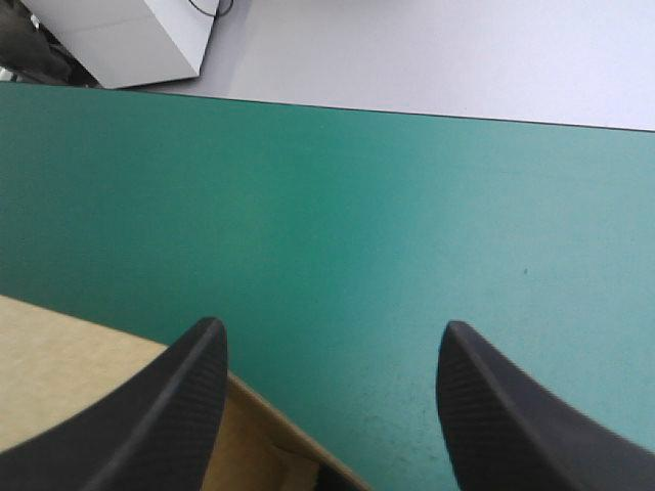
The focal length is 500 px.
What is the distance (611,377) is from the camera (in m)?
0.338

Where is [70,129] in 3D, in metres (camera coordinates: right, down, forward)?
(-0.327, -0.118, 0.651)

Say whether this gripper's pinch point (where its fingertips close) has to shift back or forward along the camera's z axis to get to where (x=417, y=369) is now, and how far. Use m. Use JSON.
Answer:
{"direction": "forward", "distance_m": 0.253}

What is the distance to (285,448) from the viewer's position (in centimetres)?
35.7

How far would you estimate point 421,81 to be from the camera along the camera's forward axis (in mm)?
853

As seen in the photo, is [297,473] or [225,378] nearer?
[225,378]

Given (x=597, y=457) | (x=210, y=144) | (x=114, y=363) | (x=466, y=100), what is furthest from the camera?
(x=466, y=100)

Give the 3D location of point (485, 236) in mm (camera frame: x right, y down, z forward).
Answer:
(131, 12, 415)

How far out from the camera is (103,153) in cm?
60.9

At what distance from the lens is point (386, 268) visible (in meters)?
0.425

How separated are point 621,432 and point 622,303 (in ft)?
0.287

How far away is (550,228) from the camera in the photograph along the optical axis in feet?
1.325

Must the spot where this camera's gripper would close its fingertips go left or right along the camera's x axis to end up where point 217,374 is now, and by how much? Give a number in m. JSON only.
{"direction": "left", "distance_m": 0.025}

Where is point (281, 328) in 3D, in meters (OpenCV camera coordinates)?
(-0.037, 0.090, 0.424)

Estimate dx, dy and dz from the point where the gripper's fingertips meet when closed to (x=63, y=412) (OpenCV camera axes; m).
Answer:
(-0.117, 0.052, 0.103)

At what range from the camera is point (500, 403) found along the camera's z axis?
0.084 metres

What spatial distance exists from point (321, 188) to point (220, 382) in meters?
0.382

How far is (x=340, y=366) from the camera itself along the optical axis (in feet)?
1.289

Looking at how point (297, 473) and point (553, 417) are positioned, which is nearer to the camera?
point (553, 417)

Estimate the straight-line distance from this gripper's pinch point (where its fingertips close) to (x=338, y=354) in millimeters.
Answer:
285

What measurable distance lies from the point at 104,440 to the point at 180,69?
122.8cm

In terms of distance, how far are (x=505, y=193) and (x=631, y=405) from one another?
0.181 m

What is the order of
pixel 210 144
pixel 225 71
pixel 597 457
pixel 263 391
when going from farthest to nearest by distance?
pixel 225 71 → pixel 210 144 → pixel 263 391 → pixel 597 457

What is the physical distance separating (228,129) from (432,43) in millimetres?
480

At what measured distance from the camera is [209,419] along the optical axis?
0.106 m
